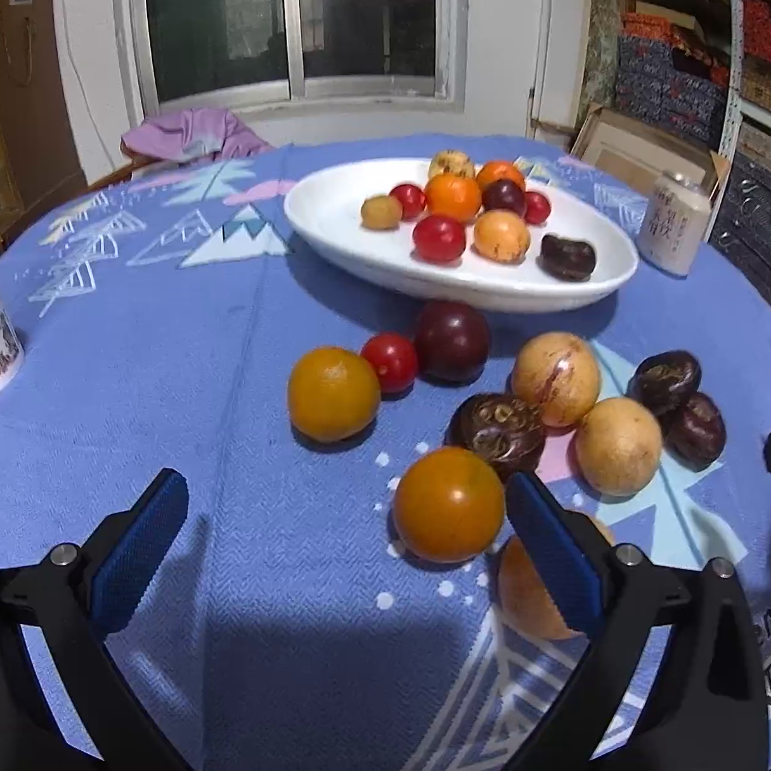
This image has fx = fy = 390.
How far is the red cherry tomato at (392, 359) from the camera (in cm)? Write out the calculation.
Actual span: about 2.8 cm
Edges: (378, 333), (409, 388)
Span in pixels = sqrt((409 - 378)^2 + (388 - 333)^2) = 63 px
Depth = focal length * actual span / span in pixels = 390 * 2.8 / 63 = 17.3 cm
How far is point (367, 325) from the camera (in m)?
0.21
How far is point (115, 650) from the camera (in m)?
0.09
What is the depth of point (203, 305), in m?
0.24
